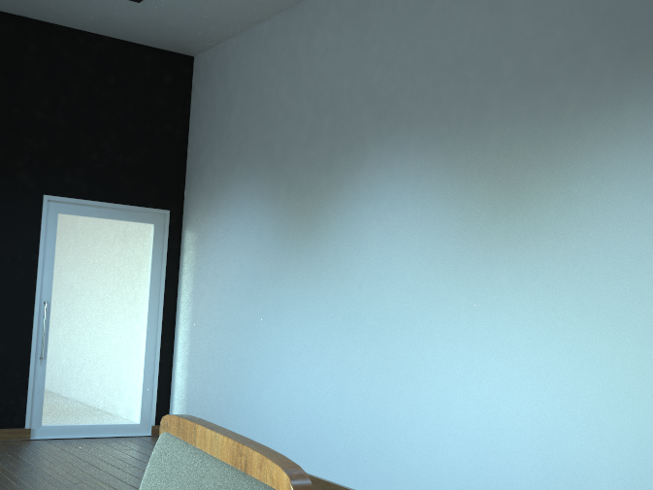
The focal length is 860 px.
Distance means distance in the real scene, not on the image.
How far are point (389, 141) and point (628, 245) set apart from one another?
2.07m

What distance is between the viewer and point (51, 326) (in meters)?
7.72

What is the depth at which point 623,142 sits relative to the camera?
13.6 feet

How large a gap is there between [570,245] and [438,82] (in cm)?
153

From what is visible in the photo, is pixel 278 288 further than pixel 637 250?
Yes

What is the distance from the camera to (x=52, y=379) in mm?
7709

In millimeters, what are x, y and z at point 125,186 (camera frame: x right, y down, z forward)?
(-1887, -545, 8118)

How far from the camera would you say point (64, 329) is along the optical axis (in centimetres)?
778

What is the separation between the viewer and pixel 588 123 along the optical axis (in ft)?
14.2

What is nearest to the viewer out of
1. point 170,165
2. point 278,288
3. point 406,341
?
point 406,341

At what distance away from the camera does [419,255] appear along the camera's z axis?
17.5 feet

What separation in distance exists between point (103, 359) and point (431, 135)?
4.15m

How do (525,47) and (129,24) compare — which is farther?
(129,24)

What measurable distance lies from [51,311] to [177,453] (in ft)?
23.6

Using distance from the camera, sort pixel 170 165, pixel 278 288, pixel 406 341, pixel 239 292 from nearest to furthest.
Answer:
pixel 406 341 < pixel 278 288 < pixel 239 292 < pixel 170 165

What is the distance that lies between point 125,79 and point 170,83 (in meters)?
0.45

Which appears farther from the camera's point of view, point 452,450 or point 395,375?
point 395,375

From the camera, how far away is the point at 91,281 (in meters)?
7.94

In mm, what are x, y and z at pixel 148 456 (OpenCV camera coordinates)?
(-1459, 1740, 7045)

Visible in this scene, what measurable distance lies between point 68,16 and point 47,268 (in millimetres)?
2217

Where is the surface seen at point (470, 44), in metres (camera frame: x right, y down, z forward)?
(0.86, -1.20, 5.15)

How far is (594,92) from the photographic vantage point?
4.32 metres

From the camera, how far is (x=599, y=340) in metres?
4.14
